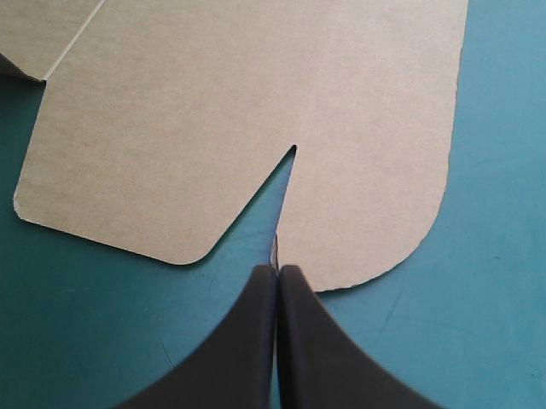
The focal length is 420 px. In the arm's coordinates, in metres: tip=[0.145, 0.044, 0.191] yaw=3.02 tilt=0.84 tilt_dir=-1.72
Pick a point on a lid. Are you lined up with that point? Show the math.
Lid: pixel (214, 112)
Where the gripper would land, going straight down: (263, 343)
Gap right in the image ≈ -0.038 m
Gap up in the image ≈ 0.144 m
Image right, in the arm's axes = (cos(yaw), sin(yaw)) = (cos(3.02), sin(3.02)) = (-0.993, 0.121)
Image up, in the arm's axes = (-sin(yaw), cos(yaw)) = (-0.121, -0.993)
Move = gap right × image right + gap up × image up = -0.038 × (-0.993, 0.121) + 0.144 × (-0.121, -0.993) = (0.020, -0.148) m
Goal = tip + move = (0.145, 0.044) + (0.020, -0.148) = (0.165, -0.104) m
Length of the move = √(0.020² + (-0.148)²) = 0.149 m
Lined up (within 0.02 m)? 0.149 ≥ 0.02, so no
